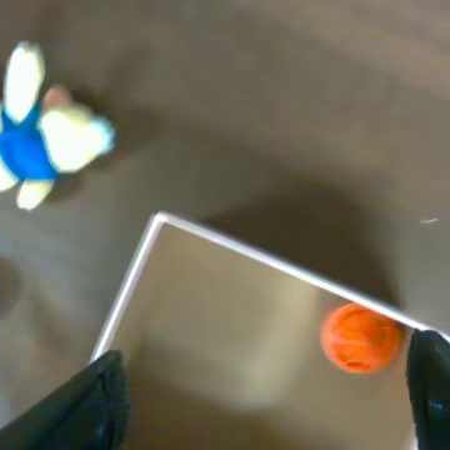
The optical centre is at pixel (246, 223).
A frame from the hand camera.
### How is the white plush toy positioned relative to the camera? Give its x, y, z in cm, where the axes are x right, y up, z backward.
[-16.0, 5.8, -28.5]

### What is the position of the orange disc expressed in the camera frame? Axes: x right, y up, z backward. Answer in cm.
[8.3, -7.9, -29.6]

